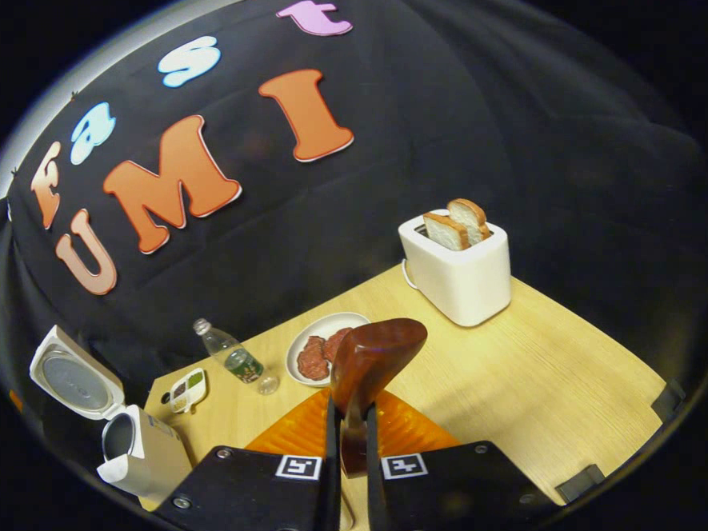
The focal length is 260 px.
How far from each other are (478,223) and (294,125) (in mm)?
495

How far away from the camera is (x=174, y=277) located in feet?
1.978

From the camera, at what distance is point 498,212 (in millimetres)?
712

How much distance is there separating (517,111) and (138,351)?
1.490m

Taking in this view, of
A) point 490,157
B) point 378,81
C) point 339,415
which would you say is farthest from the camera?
point 490,157

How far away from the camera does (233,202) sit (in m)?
0.569

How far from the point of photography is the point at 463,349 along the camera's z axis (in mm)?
363

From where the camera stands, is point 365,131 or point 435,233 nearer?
point 435,233

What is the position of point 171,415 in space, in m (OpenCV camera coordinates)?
(-0.508, 0.471, 0.455)

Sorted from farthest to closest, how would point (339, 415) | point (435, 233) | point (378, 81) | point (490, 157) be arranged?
1. point (490, 157)
2. point (378, 81)
3. point (435, 233)
4. point (339, 415)

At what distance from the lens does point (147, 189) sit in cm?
48.2

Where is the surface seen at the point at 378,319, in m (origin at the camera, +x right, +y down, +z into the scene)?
(0.050, 0.128, 0.523)

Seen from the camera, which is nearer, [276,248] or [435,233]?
[435,233]

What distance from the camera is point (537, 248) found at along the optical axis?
0.667 meters

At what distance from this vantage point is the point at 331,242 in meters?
0.674

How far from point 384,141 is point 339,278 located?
44.5cm

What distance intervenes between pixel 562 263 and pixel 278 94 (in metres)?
0.951

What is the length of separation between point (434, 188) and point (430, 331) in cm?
45.9

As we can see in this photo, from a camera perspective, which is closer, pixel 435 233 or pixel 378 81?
pixel 435 233

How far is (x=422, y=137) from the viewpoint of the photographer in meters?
0.598

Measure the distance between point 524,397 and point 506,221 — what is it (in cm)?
65.6

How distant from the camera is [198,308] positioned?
65.7 cm

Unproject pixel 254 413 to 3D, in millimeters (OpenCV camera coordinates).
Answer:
(-196, 331, 403)
